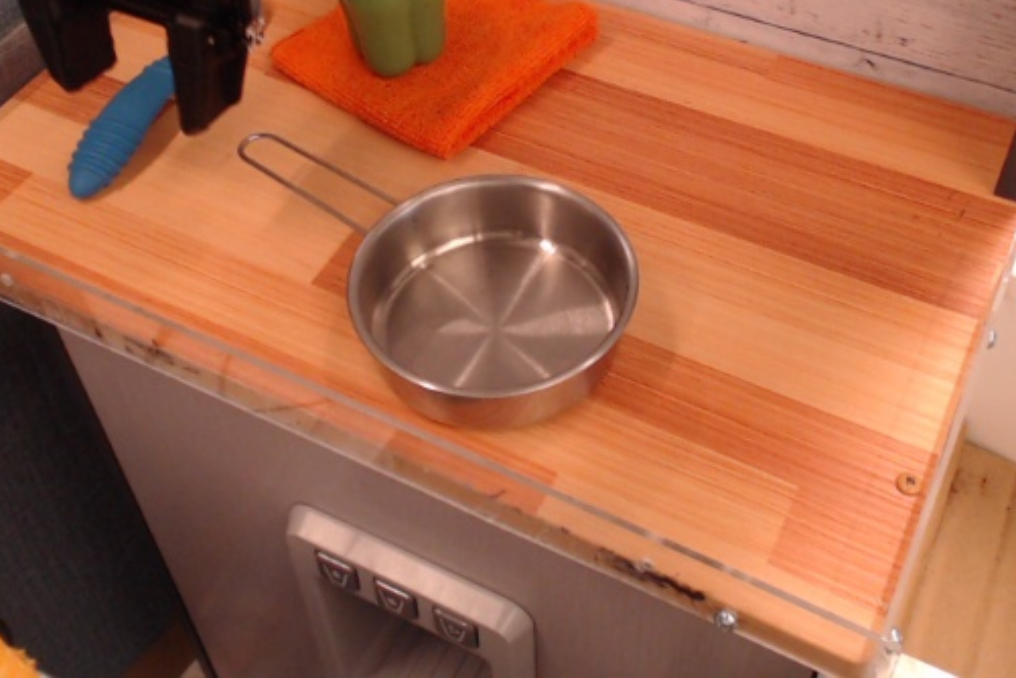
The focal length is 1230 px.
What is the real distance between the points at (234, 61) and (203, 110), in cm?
2.3
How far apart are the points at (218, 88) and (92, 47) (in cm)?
5.8
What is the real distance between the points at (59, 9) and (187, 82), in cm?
5.9
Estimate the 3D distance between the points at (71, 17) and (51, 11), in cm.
1.1
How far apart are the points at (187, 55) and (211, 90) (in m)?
0.02
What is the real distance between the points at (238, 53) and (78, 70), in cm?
6.7
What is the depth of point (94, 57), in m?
0.46
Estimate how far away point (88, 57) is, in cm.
45.8
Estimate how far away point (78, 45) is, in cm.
45.1
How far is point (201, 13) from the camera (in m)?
0.40
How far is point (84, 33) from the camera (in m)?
0.45
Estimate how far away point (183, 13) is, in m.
0.40
